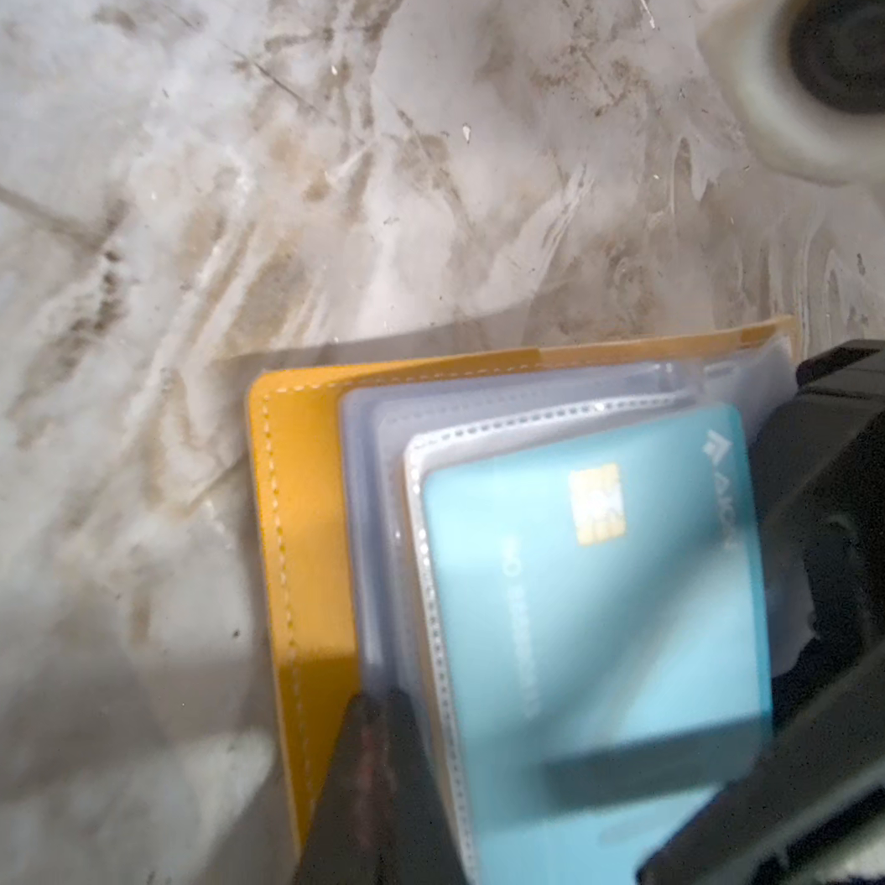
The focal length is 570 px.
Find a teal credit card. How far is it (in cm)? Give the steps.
Pixel: (590, 561)
Edge pixels: (433, 669), (766, 631)
Size in the image = sqrt((766 - 433)**2 + (669 - 631)**2) = 335 px
Real size ~ 5.5 cm
Depth = focal length * real size / size in the image = 570 * 5.5 / 335 = 9.4 cm
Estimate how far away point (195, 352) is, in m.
0.100
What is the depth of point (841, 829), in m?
0.066
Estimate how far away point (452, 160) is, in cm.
13.8
